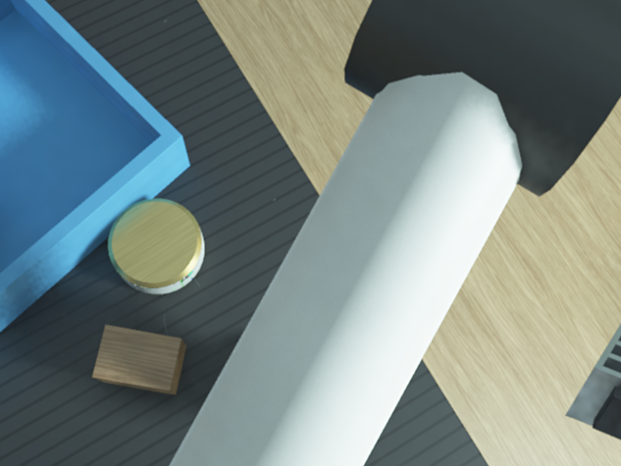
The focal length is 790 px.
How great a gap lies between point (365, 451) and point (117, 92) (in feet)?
1.808

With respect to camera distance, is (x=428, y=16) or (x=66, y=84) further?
(x=66, y=84)

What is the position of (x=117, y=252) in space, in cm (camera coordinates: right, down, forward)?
(-17.5, 1.8, 71.1)

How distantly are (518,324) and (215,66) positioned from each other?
1.086 metres

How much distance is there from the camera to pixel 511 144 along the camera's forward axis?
0.764ft

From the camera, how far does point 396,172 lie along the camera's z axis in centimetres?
22.9

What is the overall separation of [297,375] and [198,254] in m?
0.503

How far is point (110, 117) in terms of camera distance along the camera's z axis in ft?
2.561

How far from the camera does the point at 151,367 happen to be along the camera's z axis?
67.3 centimetres

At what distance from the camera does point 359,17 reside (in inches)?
73.02

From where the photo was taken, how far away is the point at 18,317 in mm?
725

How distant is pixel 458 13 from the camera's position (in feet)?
0.735

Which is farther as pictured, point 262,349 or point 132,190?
point 132,190

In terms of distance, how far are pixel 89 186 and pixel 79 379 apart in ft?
0.601

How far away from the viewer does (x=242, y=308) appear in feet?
2.423

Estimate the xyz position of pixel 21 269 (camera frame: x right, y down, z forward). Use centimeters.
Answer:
(-24.3, 3.1, 66.2)

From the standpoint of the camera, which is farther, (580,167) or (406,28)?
(580,167)
